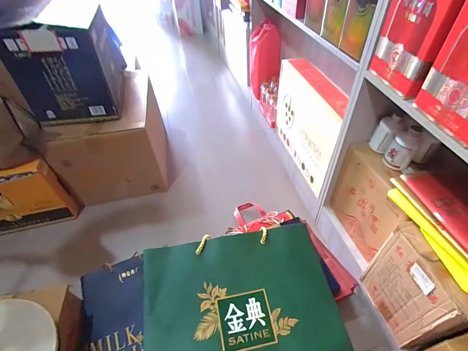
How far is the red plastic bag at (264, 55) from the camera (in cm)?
138.1
